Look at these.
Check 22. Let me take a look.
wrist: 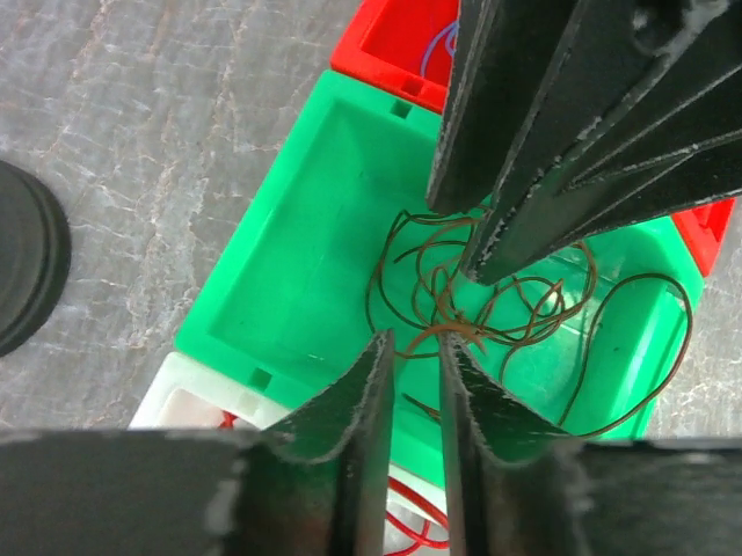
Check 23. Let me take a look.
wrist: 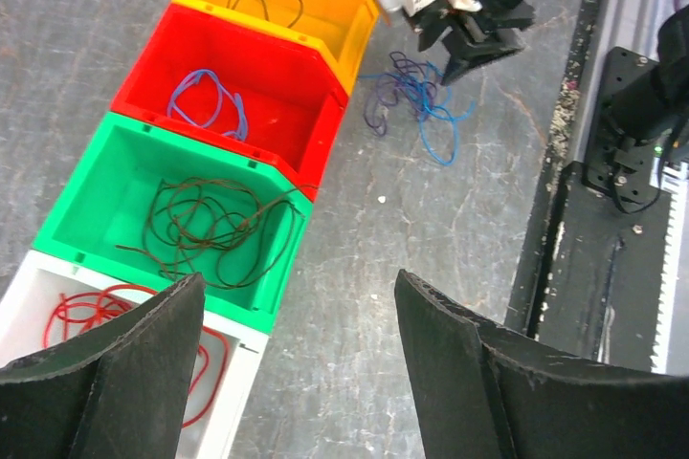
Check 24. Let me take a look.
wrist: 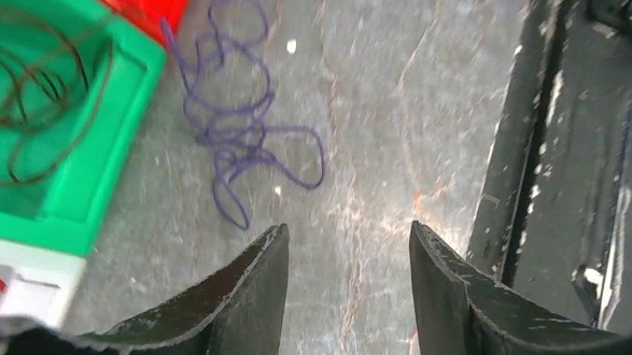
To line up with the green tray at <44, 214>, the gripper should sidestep left.
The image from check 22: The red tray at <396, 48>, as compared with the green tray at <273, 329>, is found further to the right in the image.
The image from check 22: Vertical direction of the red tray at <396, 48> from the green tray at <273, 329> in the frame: up
